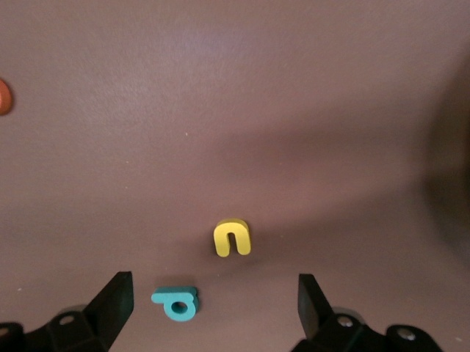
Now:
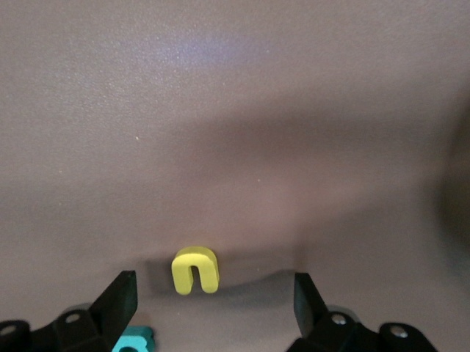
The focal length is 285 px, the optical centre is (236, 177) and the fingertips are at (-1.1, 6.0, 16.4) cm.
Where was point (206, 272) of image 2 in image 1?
[241, 238]
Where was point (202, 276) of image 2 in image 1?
[238, 241]
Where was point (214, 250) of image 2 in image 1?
[247, 221]
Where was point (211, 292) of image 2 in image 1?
[245, 254]
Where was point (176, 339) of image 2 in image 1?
[216, 298]
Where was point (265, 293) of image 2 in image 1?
[289, 256]
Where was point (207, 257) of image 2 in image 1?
[242, 225]
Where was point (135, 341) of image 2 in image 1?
[184, 297]
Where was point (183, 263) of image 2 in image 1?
[222, 231]
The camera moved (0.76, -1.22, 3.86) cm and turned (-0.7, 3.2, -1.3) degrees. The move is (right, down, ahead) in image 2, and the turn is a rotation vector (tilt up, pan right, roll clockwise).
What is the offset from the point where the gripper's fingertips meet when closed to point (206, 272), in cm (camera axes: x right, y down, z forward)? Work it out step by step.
Match in image 1: (241, 238)
Lens distortion: small
Without the rotation = (241, 238) rotated by (0.7, -3.2, 1.3) degrees = (224, 234)
Parallax in y = 234 - 272 = -38 px
Pixels from centre = 234 - 177 = 57 px
Depth = (focal length * move down - pixels from centre * move ahead) / parallax = (285 * (-1.22) - 57 * 3.86) / (-38) = (-347.7 - 220.02) / (-38) = -567.72 / (-38) = 14.9 cm
Right of the camera = (x - centre x) * depth / focal length = (206 - 236) * 14.9 / 285 = -1.6 cm
Down from the camera = (y - centre y) * depth / focal length = (272 - 177) * 14.9 / 285 = 5.0 cm
From the fingertips = (right, down, depth) - fingertips = (-1.6, 5.0, 14.9) - (-1.1, 6.0, 16.4) = (-0.5, -1.0, -1.5) cm
Would the fingertips close on that exact spot? maybe
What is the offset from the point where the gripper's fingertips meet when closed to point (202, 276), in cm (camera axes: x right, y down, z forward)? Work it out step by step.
Match in image 1: (238, 241)
Lens distortion: small
Without the rotation = (238, 241) rotated by (0.7, -3.2, 1.3) degrees = (221, 237)
Parallax in y = 237 - 276 = -39 px
Pixels from centre = 237 - 177 = 60 px
Depth = (focal length * move down - pixels from centre * move ahead) / parallax = (285 * (-1.22) - 60 * 3.86) / (-39) = (-347.7 - 231.6) / (-39) = -579.3 / (-39) = 14.9 cm
Right of the camera = (x - centre x) * depth / focal length = (202 - 236) * 14.9 / 285 = -1.8 cm
Down from the camera = (y - centre y) * depth / focal length = (276 - 177) * 14.9 / 285 = 5.2 cm
From the fingertips = (right, down, depth) - fingertips = (-1.8, 5.2, 14.9) - (-1.1, 6.0, 16.4) = (-0.7, -0.8, -1.5) cm
Would the fingertips close on that exact spot? yes
